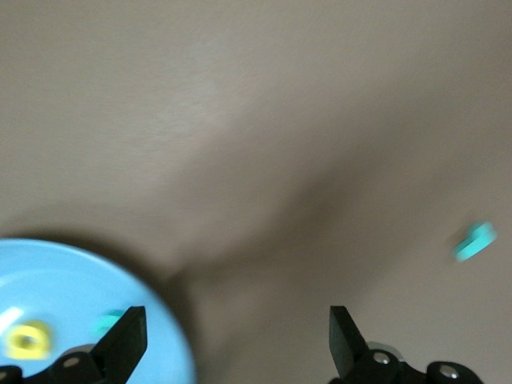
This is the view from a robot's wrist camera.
For the blue plate near <59, 286>, what's the left/right correction for the gripper? In millimetres, please.

Something like 122 mm left.

